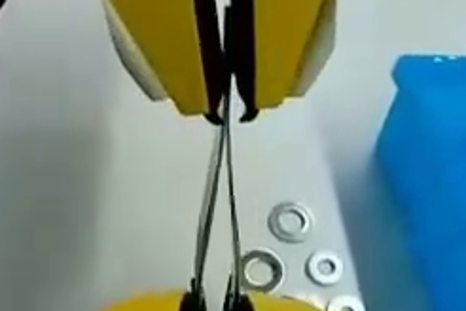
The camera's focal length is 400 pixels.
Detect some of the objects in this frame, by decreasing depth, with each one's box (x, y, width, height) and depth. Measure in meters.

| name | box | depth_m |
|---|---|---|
| metal washer | [267, 201, 47, 42] | 0.168 |
| metal washer | [241, 248, 45, 46] | 0.155 |
| metal washer | [305, 250, 38, 36] | 0.152 |

